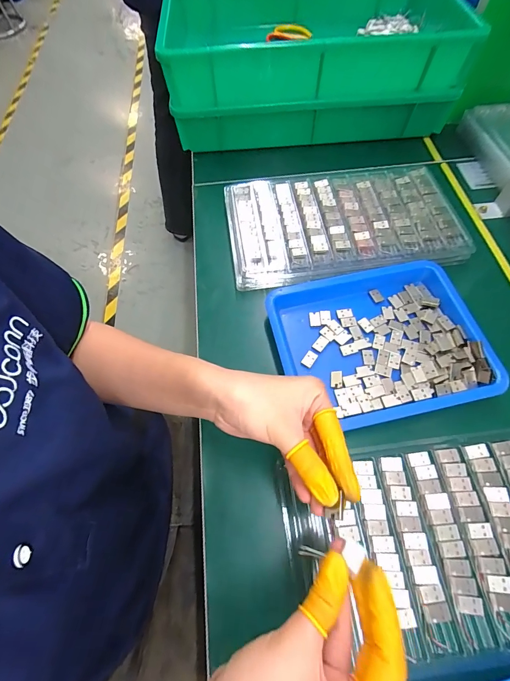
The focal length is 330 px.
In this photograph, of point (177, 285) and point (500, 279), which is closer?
point (500, 279)

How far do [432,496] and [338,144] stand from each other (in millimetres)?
534

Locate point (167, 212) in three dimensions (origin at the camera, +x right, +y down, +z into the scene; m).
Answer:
(-0.371, -0.543, 1.408)

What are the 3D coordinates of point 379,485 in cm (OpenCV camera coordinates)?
(11.5, 13.4, 30.6)

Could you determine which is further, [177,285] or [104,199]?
[104,199]

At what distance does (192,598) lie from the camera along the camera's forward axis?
16.44 inches

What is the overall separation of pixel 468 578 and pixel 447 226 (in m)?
0.376

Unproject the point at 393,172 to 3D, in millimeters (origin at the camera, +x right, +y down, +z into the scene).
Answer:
(198, -240, 476)

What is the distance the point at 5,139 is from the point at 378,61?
7.998 ft

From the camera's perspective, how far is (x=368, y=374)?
35.6 centimetres

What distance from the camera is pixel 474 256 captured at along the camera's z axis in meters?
0.416

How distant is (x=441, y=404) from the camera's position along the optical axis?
0.323 meters

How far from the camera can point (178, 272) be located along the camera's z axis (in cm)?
139.4

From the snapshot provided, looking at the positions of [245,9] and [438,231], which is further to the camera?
[245,9]

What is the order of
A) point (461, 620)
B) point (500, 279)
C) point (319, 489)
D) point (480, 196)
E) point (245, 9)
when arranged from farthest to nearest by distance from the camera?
1. point (245, 9)
2. point (480, 196)
3. point (500, 279)
4. point (461, 620)
5. point (319, 489)

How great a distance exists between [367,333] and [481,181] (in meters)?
0.336

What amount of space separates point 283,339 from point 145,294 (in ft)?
3.698

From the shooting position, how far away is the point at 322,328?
1.254ft

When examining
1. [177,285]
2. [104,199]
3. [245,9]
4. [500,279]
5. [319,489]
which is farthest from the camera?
[104,199]

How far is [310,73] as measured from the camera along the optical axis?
44.3 centimetres

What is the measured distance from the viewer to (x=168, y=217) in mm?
1422

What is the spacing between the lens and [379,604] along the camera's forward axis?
0.608 ft

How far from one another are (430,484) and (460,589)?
7.8 cm
